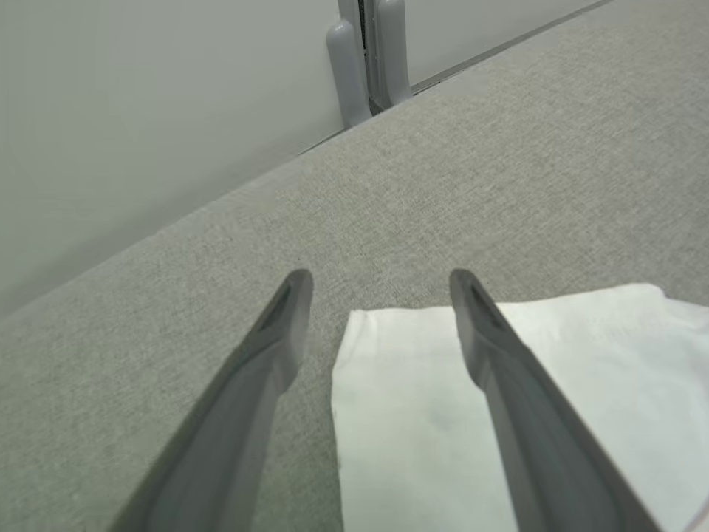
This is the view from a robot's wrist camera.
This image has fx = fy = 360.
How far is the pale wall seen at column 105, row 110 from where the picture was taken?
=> 0.390 m.
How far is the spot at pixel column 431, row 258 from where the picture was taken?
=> 0.152 m.
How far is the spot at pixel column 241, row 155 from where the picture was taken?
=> 0.517 m.
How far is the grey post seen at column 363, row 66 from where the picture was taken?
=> 0.508 m.
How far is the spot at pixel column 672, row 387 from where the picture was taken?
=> 0.107 m.
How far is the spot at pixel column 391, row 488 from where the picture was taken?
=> 0.117 m.
